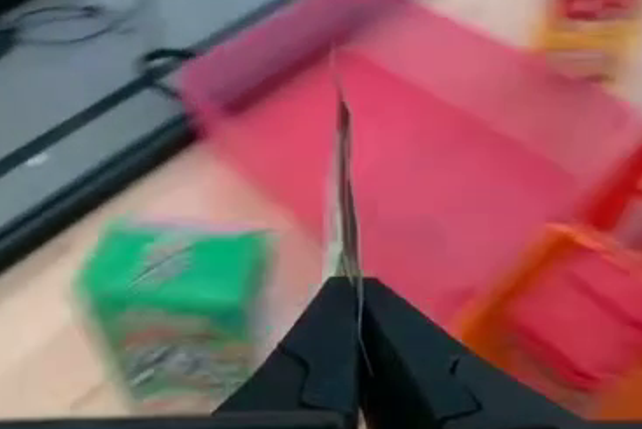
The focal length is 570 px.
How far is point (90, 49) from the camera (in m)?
1.994
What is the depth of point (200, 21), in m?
2.058
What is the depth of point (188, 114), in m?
0.442
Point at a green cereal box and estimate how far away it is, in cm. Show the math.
Pixel: (172, 279)
Edges: (91, 313), (253, 324)
Apparent span = sqrt((253 - 91)^2 + (324 - 313)^2) = 162 px
Real span ≈ 7.0 cm
Distance from the camera = focal length * real span / apparent span = 570 * 7.0 / 162 = 24.6 cm
